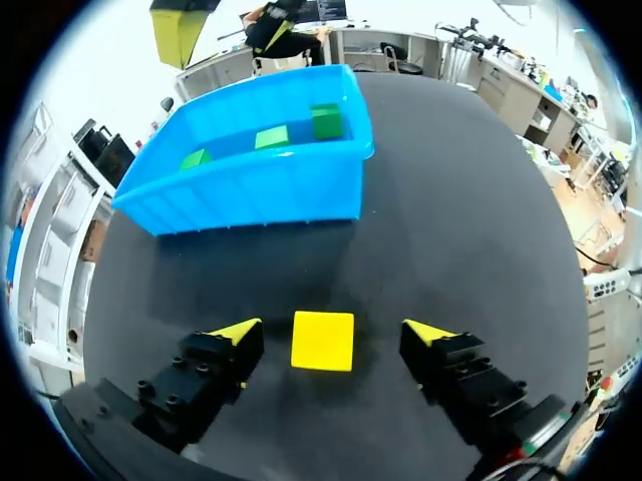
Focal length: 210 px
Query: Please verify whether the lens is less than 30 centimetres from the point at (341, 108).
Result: Yes
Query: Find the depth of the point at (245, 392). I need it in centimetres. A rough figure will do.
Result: 11 centimetres
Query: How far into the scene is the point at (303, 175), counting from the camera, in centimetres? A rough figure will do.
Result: 12 centimetres
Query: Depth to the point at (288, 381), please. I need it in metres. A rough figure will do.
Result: 0.11 metres
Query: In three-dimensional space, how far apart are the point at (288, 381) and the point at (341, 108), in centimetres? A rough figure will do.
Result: 26 centimetres
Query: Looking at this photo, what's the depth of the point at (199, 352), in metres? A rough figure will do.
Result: 0.06 metres
